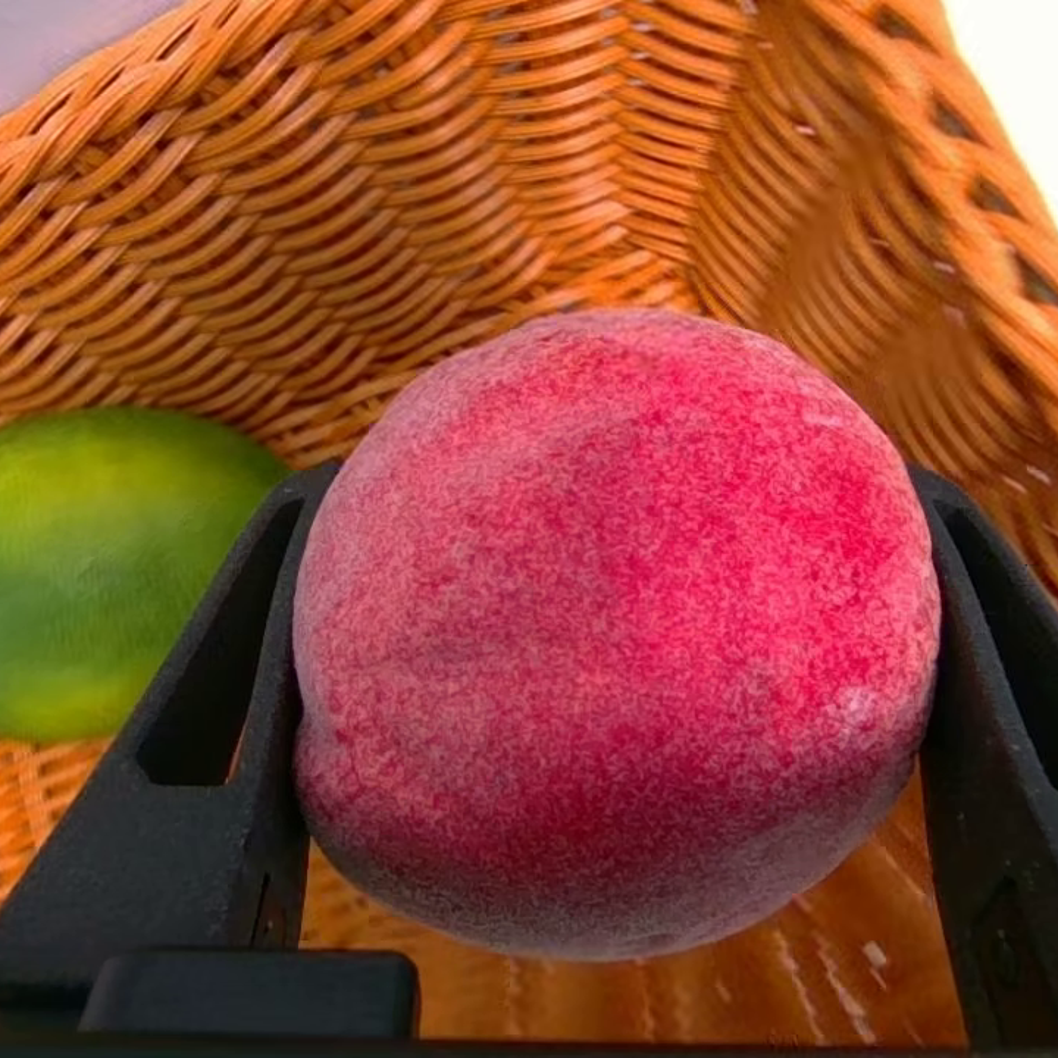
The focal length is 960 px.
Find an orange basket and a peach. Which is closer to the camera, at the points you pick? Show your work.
Orange basket: at (316, 185), depth ≈ 17.7 cm
Peach: at (617, 597), depth ≈ 8.1 cm
Compare the depths: 8.1 < 17.7
Closer to the camera: peach
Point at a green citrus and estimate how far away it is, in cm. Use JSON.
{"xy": [62, 531], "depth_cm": 16.7}
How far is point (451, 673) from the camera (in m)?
0.083
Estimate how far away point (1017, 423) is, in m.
0.126
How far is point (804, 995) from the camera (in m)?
0.153
